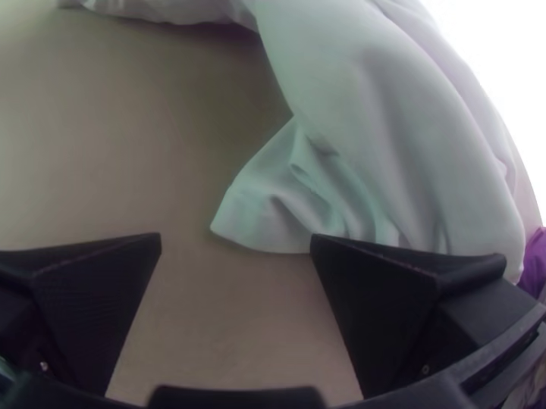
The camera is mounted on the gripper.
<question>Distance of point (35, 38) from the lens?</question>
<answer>Point (35, 38) sits about 13.2 cm away.</answer>
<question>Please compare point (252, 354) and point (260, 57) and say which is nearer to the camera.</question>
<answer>Point (252, 354), I think.</answer>
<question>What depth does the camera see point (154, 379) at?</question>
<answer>Around 11.9 cm.</answer>
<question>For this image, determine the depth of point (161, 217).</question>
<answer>I'd say 13.8 cm.</answer>
